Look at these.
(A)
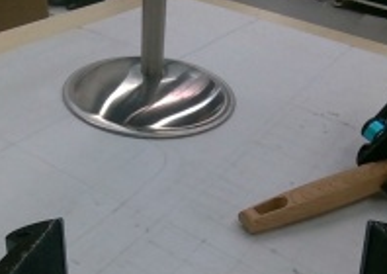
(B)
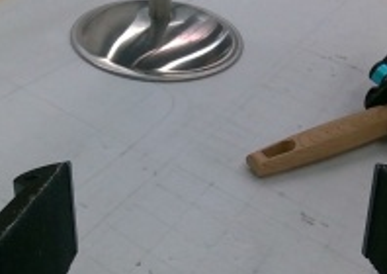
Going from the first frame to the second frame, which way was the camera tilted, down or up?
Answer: down
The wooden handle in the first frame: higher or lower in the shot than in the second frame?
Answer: lower
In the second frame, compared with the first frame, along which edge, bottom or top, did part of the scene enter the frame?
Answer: bottom
